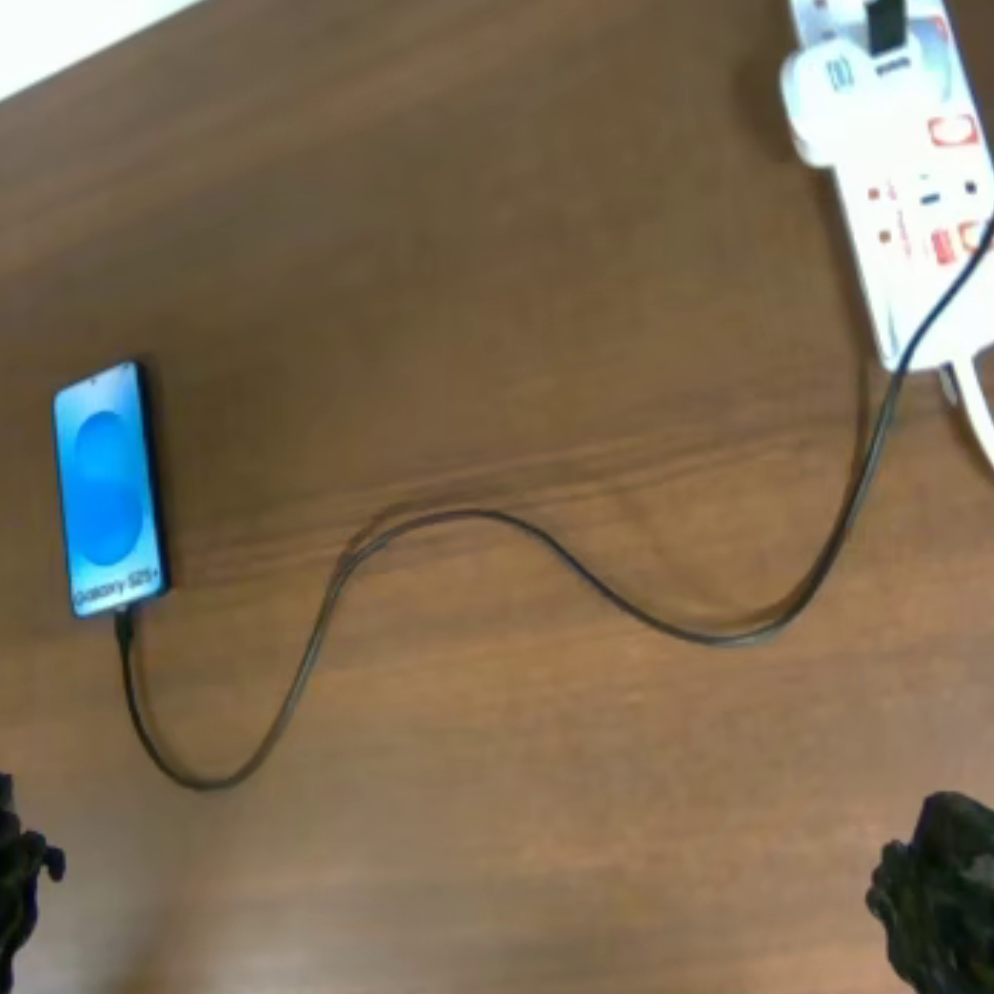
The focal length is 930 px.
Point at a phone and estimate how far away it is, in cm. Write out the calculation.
Location: (109, 521)
Endpoints: (95, 375), (121, 605)
Span in the image = √((121 − 95)² + (605 − 375)²) = 231 px
Real span ≈ 15.6 cm
Depth = focal length × real span ÷ span in the image = 930 × 15.6 ÷ 231 = 62.8 cm
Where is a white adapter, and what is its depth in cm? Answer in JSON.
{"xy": [884, 109], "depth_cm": 41.4}
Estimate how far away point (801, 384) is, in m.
0.458
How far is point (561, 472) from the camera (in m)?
0.494
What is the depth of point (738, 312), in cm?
47.6
